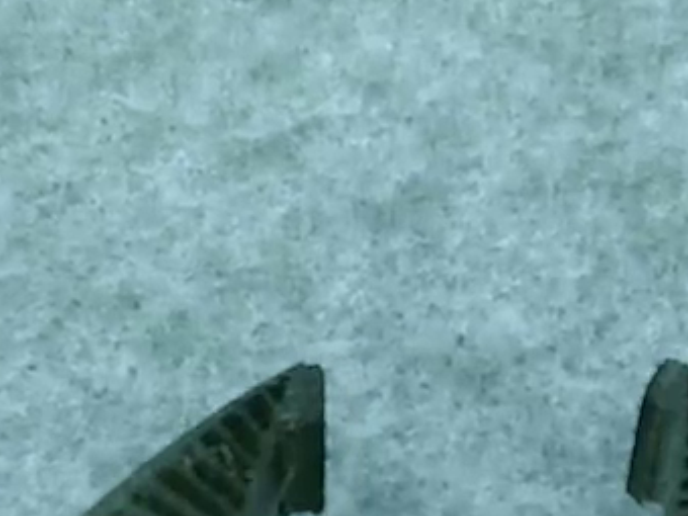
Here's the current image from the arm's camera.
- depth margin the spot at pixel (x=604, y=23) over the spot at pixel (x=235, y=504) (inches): 1.6
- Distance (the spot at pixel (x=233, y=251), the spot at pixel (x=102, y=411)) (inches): 1.2
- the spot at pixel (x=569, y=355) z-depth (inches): 5.2
